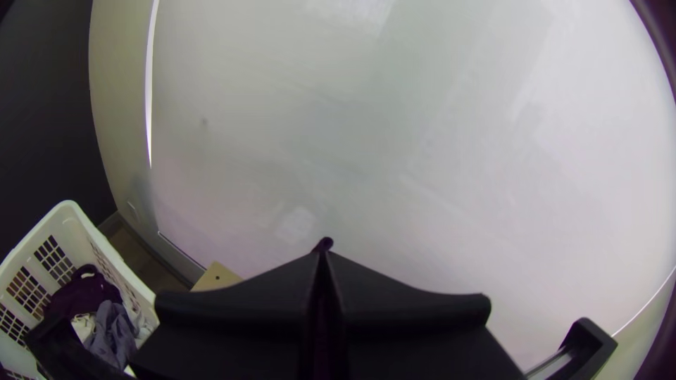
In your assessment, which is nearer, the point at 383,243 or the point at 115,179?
the point at 383,243

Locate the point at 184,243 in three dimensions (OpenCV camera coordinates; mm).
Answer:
(-464, 165, 721)

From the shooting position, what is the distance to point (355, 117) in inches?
12.22

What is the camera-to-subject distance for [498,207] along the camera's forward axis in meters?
0.292

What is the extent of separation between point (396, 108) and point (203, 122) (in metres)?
0.347

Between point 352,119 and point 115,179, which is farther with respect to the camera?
point 115,179

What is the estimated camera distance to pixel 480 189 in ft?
0.956

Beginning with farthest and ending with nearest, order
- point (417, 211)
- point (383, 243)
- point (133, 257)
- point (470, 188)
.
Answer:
1. point (133, 257)
2. point (383, 243)
3. point (417, 211)
4. point (470, 188)

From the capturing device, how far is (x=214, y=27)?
11.86 inches

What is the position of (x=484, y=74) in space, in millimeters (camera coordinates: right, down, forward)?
(196, -144, 215)

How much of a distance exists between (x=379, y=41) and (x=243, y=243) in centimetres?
50.7

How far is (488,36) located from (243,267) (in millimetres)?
710

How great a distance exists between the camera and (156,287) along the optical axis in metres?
1.039

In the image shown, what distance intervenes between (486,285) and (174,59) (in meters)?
0.755

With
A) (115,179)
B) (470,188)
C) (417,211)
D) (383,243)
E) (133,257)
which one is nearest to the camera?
(470,188)

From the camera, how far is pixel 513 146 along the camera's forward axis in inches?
9.51

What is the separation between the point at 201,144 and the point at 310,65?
28.4 centimetres

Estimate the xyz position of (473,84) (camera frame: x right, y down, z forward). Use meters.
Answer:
(0.183, -0.132, 0.228)

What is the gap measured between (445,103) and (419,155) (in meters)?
0.081

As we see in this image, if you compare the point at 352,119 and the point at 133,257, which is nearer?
the point at 352,119

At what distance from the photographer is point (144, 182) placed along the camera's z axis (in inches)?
25.55

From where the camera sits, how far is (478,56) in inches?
8.16

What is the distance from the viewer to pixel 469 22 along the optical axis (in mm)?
188
